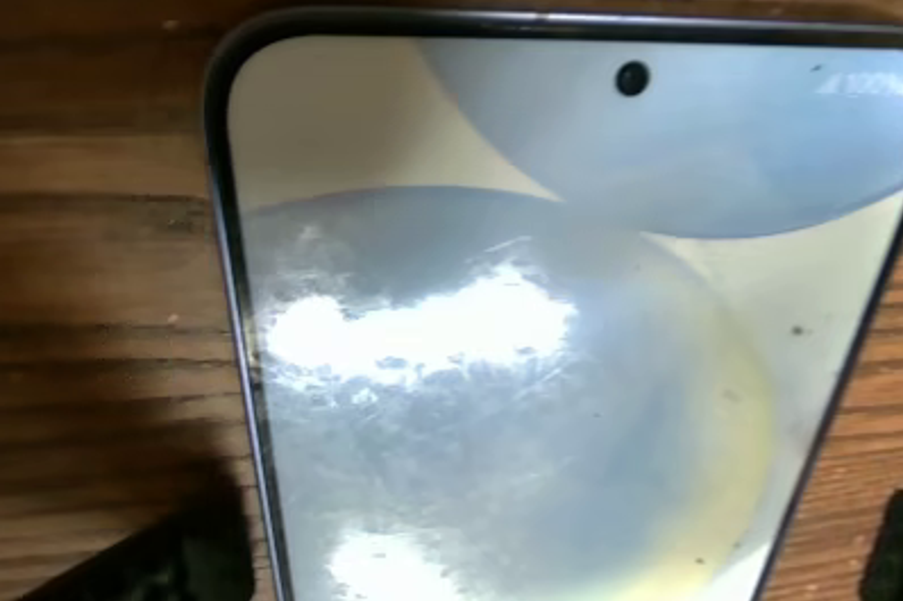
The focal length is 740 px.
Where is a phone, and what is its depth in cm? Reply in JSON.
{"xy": [568, 207], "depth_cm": 7.7}
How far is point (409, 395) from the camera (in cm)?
8.5
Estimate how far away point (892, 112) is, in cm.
8.1
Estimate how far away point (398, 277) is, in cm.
7.7
